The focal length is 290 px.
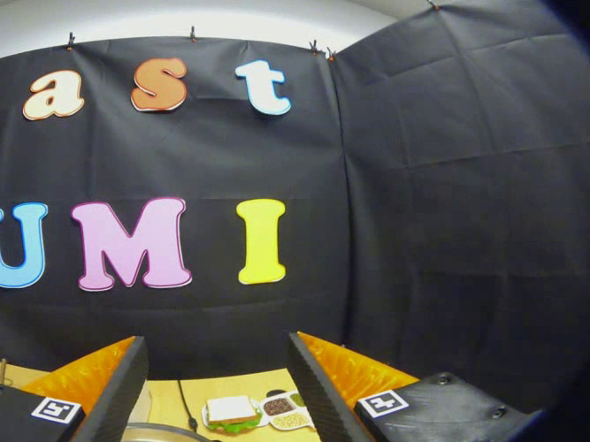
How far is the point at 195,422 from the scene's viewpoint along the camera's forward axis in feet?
1.504

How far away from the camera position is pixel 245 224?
0.966 meters

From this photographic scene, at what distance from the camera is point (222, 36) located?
3.750 ft

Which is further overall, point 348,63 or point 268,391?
point 348,63

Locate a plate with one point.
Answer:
(204, 415)

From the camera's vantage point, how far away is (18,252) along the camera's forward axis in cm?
58.9

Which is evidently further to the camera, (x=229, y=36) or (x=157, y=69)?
(x=229, y=36)

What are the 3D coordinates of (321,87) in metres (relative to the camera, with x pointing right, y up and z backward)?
(0.165, 0.699, -1.220)

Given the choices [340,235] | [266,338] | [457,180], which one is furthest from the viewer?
[340,235]

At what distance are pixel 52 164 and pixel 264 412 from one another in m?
1.050

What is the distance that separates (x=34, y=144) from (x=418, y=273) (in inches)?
55.67

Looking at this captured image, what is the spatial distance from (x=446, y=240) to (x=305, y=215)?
52.5cm

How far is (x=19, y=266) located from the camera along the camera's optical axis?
1.922ft

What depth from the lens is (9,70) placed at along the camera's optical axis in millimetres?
544

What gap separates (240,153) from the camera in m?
0.995

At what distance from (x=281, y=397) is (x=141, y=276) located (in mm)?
598

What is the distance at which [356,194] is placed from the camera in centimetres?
114.1

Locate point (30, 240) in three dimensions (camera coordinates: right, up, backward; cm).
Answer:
(-81.9, -8.5, -62.0)
